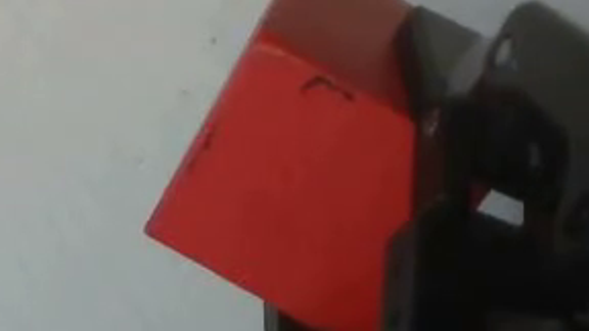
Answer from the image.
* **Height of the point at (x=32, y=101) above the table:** 0 millimeters
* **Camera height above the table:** 396 millimeters
